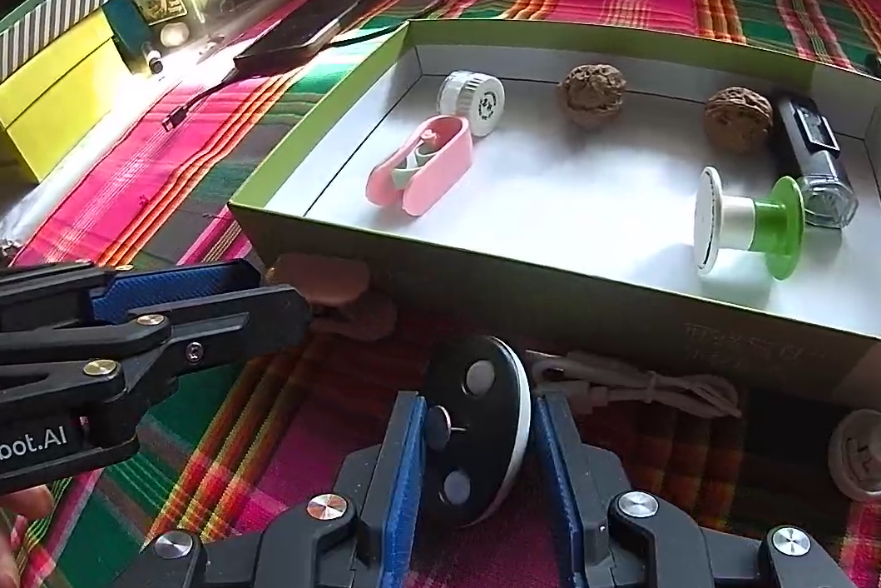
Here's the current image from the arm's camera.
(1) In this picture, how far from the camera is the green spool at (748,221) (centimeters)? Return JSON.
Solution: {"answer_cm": 13.8}
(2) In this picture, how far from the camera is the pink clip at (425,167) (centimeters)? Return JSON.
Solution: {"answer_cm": 18.7}
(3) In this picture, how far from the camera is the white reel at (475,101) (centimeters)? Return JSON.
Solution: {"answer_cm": 20.4}
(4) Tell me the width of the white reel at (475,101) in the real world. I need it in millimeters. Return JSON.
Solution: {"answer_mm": 29}
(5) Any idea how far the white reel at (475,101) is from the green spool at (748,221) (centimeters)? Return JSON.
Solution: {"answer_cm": 11.9}
